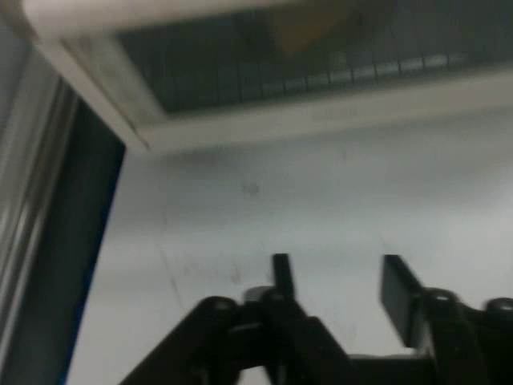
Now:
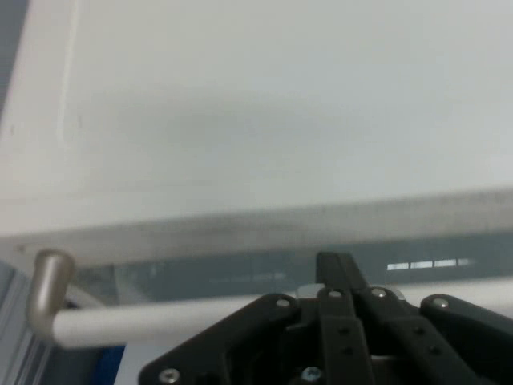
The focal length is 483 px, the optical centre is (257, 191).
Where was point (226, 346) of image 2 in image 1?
on the gripper
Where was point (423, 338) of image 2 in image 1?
on the gripper
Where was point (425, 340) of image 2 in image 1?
on the gripper
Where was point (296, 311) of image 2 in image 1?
on the gripper
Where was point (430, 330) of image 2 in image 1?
on the gripper
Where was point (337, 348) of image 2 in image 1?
on the gripper
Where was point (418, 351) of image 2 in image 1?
on the gripper
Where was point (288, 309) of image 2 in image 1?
on the gripper
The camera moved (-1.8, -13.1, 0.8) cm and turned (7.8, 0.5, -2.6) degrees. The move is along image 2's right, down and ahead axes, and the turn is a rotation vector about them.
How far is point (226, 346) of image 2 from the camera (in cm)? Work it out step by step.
In image 1: it moves with the camera, so can't triangulate
Depth by eye: about 11.0 cm
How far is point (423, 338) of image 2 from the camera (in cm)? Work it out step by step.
In image 1: it moves with the camera, so can't triangulate
Depth by eye: about 10.7 cm
